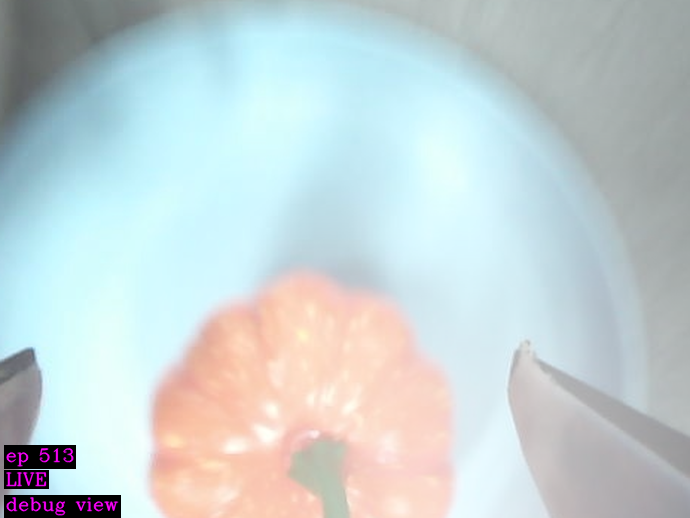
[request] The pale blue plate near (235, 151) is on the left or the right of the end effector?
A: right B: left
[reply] B
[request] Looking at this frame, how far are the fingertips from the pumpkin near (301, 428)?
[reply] 2.7 centimetres
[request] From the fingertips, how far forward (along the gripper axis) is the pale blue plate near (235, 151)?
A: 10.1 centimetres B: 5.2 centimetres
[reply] A
